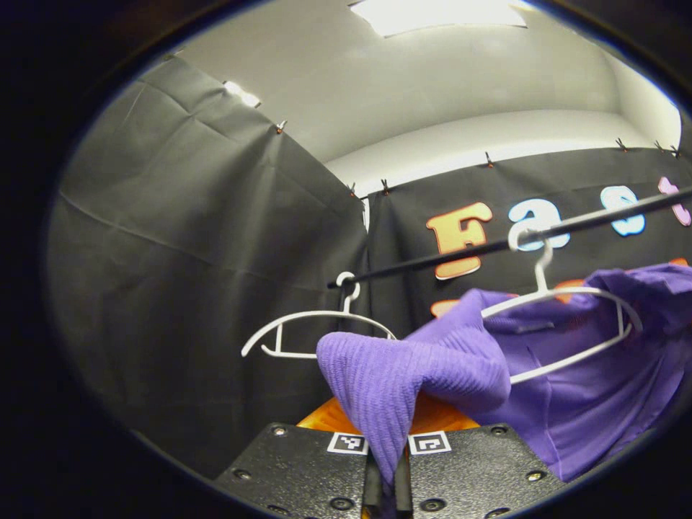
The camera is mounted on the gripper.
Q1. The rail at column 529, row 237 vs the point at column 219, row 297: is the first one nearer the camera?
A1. yes

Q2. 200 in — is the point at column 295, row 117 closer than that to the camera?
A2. yes

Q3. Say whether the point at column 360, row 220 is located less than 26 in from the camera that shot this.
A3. no

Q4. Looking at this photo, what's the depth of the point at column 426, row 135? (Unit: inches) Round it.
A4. 86 in

